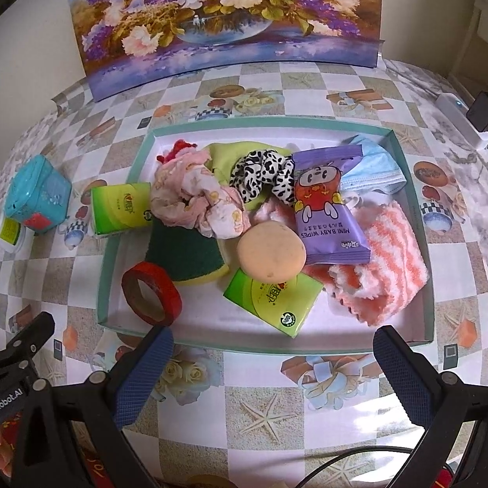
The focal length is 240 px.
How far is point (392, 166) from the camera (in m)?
0.217
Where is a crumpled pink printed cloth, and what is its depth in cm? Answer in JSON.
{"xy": [196, 203], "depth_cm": 17.2}
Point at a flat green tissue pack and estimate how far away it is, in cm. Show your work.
Position in the image: (273, 297)
Opposite edges: (237, 270), (309, 312)
Apparent size = sqrt((309 - 237)^2 + (312 - 270)^2) = 83 px
Actual size ≈ 6.2 cm
Depth = focal length * actual size / apparent size = 240 * 6.2 / 83 = 17.9 cm
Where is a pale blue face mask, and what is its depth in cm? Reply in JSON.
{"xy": [373, 171], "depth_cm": 21.2}
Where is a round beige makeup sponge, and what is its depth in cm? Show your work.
Position in the image: (271, 255)
Opposite edges: (239, 263), (302, 243)
Apparent size = sqrt((302 - 239)^2 + (263 - 243)^2) = 66 px
Actual size ≈ 4.9 cm
Depth = focal length * actual size / apparent size = 240 * 4.9 / 66 = 17.8 cm
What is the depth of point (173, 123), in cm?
28.5
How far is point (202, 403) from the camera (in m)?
0.175
